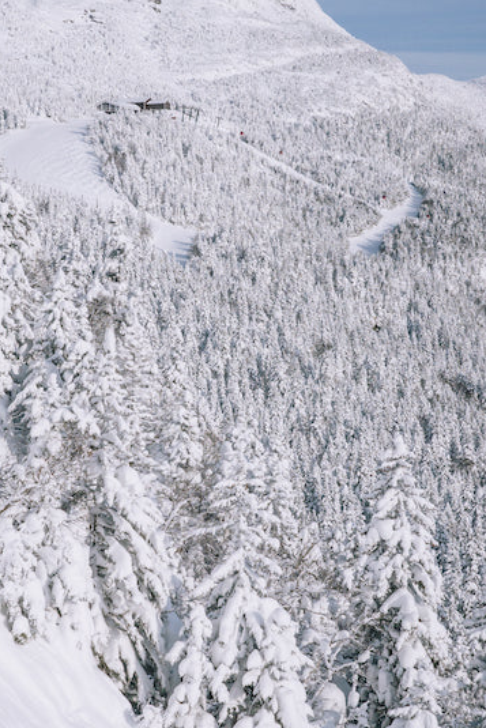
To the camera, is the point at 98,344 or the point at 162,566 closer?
the point at 162,566

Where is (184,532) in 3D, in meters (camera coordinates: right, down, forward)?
(-1.98, 5.64, 24.79)

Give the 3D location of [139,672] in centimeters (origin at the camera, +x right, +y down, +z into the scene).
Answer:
(-250, 742, 1770)

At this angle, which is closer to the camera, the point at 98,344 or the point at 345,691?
the point at 345,691

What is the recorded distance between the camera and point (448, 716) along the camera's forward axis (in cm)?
2636

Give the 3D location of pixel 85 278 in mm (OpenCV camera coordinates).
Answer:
(-10430, -5571, 48979)

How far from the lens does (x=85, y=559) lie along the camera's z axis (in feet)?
53.4

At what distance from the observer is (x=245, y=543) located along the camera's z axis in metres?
16.4

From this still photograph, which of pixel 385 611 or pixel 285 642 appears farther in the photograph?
pixel 385 611

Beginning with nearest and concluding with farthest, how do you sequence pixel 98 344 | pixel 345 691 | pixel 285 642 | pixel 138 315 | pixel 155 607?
pixel 285 642
pixel 155 607
pixel 345 691
pixel 98 344
pixel 138 315

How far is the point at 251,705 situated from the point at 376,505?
6.41m

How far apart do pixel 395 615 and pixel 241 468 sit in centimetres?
568

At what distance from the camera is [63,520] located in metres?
16.0

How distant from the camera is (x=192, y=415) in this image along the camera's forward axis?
33.6 meters

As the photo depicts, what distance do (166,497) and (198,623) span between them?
14.2 meters

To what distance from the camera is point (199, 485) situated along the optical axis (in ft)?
96.3

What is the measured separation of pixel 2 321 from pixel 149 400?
8062mm

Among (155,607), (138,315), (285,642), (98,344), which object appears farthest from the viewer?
(138,315)

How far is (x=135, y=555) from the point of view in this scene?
1825 centimetres

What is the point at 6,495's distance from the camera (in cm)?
1722

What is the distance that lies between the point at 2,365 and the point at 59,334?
3755mm

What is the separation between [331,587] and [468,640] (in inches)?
175

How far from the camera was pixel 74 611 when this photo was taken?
15.8m
